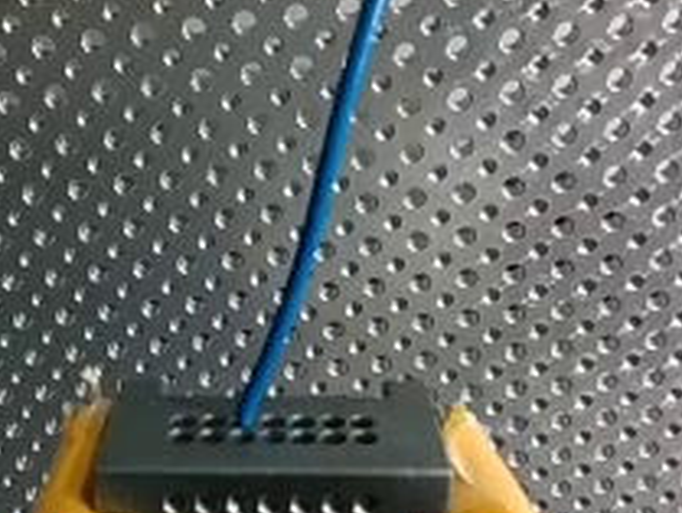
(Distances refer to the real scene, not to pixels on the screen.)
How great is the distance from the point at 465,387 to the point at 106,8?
0.758ft

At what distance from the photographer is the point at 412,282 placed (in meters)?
0.437

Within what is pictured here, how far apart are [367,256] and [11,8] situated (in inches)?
6.92

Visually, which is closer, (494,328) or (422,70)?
(422,70)

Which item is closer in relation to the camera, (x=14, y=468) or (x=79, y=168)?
(x=79, y=168)

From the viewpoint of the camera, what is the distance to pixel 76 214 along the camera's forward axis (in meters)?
0.414

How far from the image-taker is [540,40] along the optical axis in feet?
1.270

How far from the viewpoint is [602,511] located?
0.495m

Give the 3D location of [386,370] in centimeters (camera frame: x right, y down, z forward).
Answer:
(2.1, 5.3, 45.5)

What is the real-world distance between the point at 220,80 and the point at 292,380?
5.71 inches

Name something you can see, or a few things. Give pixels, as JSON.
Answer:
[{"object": "black connector", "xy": [272, 472]}, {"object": "blue cable", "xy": [331, 161]}]

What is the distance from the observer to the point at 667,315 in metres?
0.444

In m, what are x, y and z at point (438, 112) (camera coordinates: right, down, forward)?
(0.039, -0.057, 0.399)

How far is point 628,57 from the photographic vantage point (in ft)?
1.284

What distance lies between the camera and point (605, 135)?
40.6cm

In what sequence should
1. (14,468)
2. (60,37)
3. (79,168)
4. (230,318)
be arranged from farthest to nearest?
(14,468)
(230,318)
(79,168)
(60,37)

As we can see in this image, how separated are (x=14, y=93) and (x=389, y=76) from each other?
0.150 metres

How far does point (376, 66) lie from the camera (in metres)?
0.390
